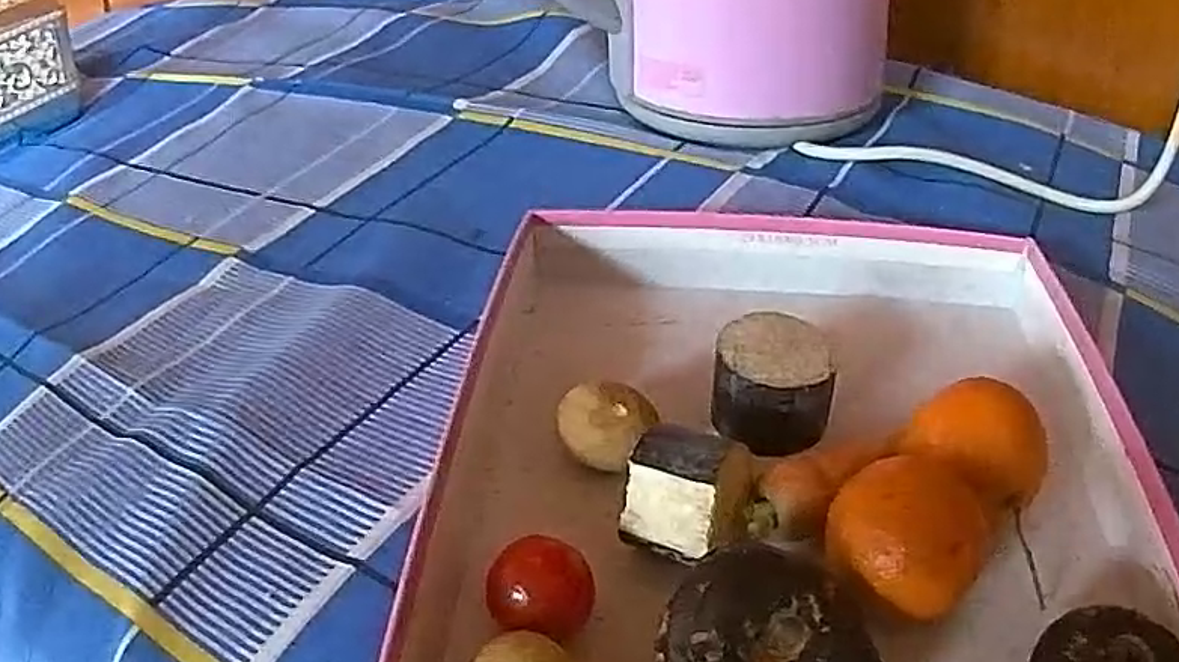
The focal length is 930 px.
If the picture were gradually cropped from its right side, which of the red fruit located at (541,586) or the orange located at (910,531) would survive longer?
The red fruit

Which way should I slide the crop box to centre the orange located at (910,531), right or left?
Right

